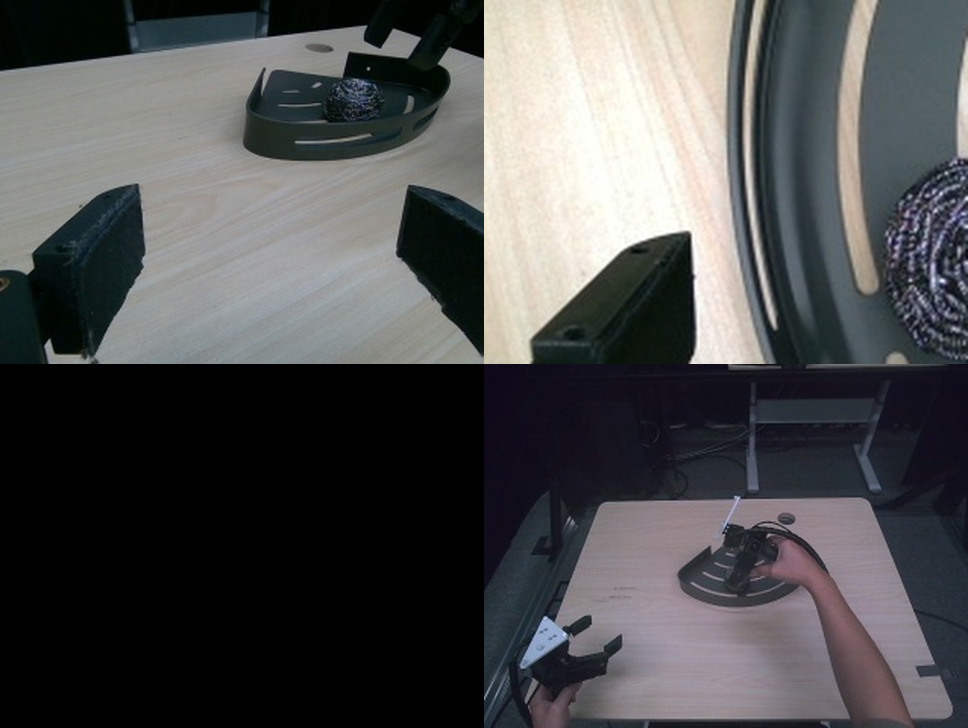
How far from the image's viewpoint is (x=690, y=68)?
206 millimetres

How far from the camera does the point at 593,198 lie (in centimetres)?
20.9

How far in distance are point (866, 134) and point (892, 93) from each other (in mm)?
17

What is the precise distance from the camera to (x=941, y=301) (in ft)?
0.450

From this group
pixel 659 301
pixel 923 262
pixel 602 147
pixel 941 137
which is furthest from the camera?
pixel 602 147

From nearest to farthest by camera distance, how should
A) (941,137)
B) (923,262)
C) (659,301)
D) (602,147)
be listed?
(659,301) → (923,262) → (941,137) → (602,147)

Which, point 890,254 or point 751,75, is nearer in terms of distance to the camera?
point 890,254

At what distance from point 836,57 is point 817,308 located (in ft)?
0.282

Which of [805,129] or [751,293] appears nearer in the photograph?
[751,293]

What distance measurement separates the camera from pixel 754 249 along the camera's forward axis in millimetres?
161

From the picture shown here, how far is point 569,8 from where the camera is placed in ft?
0.722

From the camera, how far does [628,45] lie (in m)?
0.213

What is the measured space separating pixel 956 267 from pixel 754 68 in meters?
0.094

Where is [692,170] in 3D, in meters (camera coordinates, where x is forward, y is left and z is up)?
(0.201, 0.011, 0.004)

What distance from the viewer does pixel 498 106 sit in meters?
0.222

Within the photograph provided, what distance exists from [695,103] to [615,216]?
0.159 feet

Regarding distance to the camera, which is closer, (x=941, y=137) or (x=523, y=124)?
(x=941, y=137)

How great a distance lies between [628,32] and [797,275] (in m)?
0.106

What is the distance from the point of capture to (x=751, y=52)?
0.187m

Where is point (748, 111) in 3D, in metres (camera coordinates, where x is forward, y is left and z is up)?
(0.183, -0.008, 0.022)

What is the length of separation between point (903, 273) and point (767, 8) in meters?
0.099

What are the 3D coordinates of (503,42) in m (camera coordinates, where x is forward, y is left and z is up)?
(0.225, 0.079, 0.050)

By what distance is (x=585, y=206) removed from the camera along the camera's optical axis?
20.9cm
